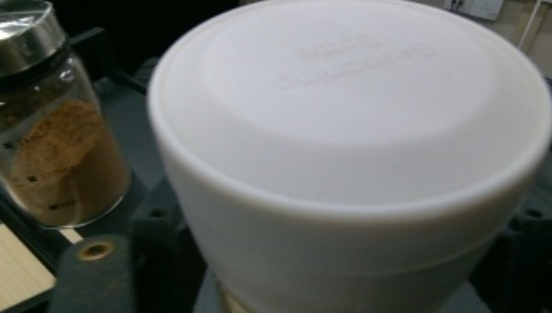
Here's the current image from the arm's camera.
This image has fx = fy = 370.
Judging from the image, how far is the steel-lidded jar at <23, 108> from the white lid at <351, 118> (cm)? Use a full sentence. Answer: The straight-line distance between the steel-lidded jar at <23, 108> and the white lid at <351, 118> is 15.7 centimeters.
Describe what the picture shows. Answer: A large white tub with faint raised lettering on top fills much of the view, with a glass jar of brown powder to its left on a dark surface.
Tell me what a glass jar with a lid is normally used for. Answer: It is normally used for storing food or other dry goods.
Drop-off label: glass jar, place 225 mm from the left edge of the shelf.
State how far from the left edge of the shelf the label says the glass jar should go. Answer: The label says it should go 225 mm from the left edge of the shelf.
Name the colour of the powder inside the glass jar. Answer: Brown.
